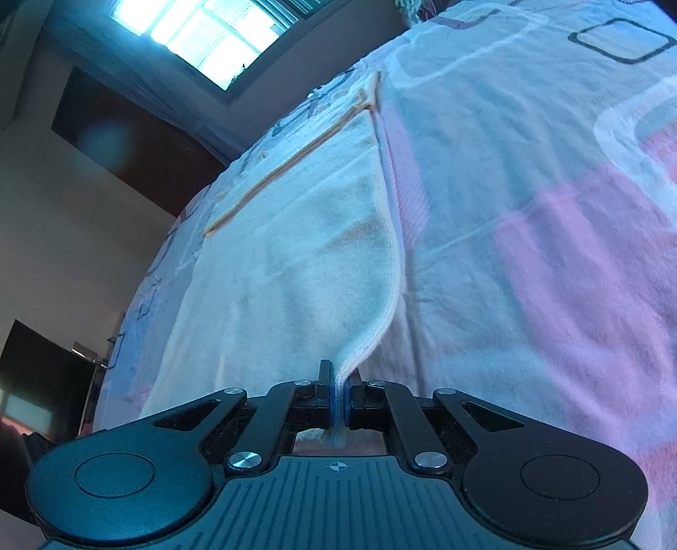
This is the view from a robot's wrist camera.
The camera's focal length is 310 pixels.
Q1. Which of the surface at (101,295) and the surface at (91,361) is at the front, depth-wise?
A. the surface at (101,295)
B. the surface at (91,361)
A1. B.

Q2. For the surface at (112,133) and the surface at (441,356), whose distance to the camera is larger?
A. the surface at (112,133)
B. the surface at (441,356)
A2. A.

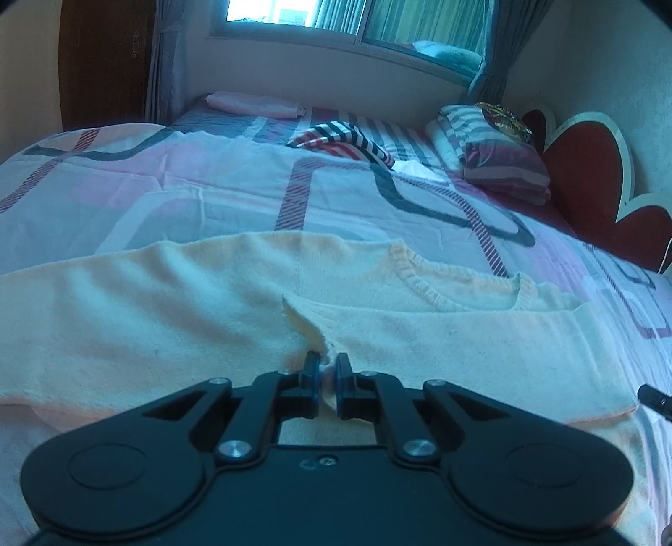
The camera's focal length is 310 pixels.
Q3. Which of the surface at (223,252) and the surface at (151,69) is at the front, depth-wise?
A. the surface at (151,69)
B. the surface at (223,252)
A3. B.

Q4. For the surface at (189,219) and the surface at (107,70), whose distance to the camera is larger?
A. the surface at (107,70)
B. the surface at (189,219)
A4. A.

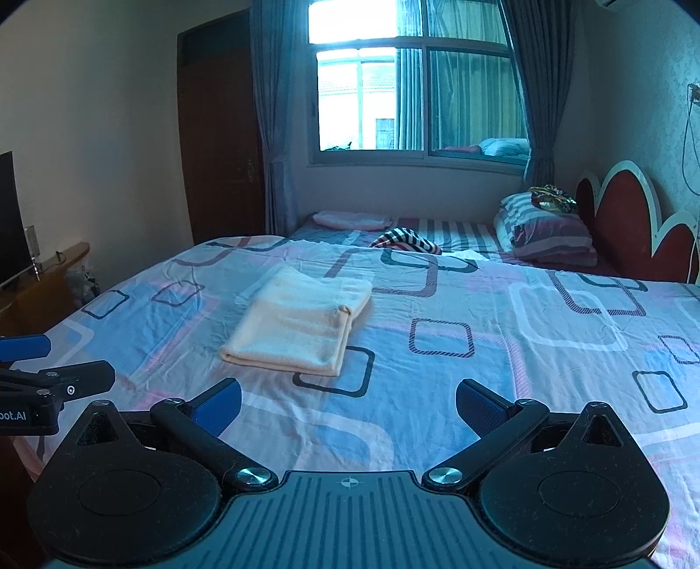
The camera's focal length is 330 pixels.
Q5. Which of the surface at (126,179) and the surface at (187,534) is at the front, depth-wise?
A. the surface at (126,179)
B. the surface at (187,534)
A5. B.

Q6. For the surface at (593,136) and the surface at (297,149), whose distance to the camera is larger?
A. the surface at (297,149)
B. the surface at (593,136)
A6. A.

